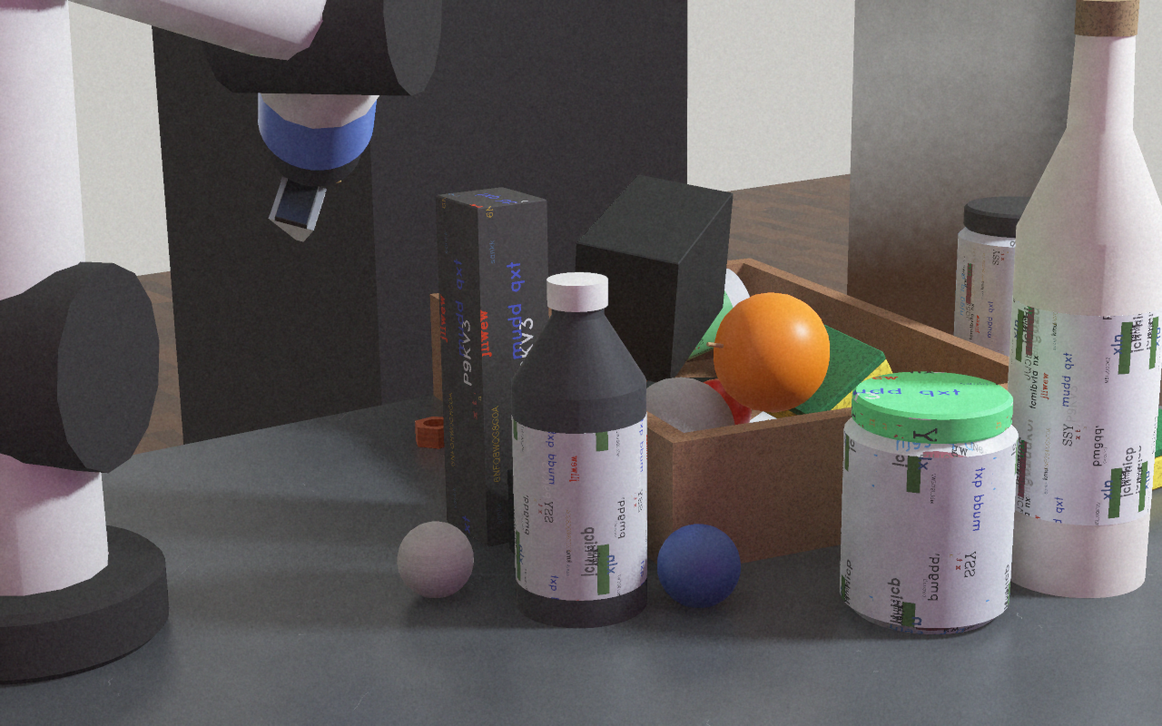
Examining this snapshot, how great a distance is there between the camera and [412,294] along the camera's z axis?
2213 millimetres

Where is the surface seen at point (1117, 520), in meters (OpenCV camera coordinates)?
(0.274, 0.080, 0.916)

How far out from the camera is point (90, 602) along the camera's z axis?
850 mm

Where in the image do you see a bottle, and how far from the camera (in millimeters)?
(1088, 333), 889 millimeters

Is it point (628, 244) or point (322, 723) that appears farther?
point (628, 244)

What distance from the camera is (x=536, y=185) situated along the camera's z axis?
228.4cm

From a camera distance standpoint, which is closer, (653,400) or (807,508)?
(807,508)

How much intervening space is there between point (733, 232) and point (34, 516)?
17.783 ft

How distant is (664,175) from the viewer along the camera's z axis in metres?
2.398

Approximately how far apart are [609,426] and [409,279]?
1358 mm

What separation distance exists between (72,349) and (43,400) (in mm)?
27

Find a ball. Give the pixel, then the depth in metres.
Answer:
(435, 559), 0.916 metres

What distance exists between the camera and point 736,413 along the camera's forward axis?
114.4 centimetres

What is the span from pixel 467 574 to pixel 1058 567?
305mm

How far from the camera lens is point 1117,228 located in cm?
87.7

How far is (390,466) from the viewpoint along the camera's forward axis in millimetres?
1145

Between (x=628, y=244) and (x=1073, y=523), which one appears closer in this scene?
(x=1073, y=523)

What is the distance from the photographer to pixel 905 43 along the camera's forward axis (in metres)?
3.099

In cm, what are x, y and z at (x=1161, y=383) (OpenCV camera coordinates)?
(140.8, 5.0, 435.4)
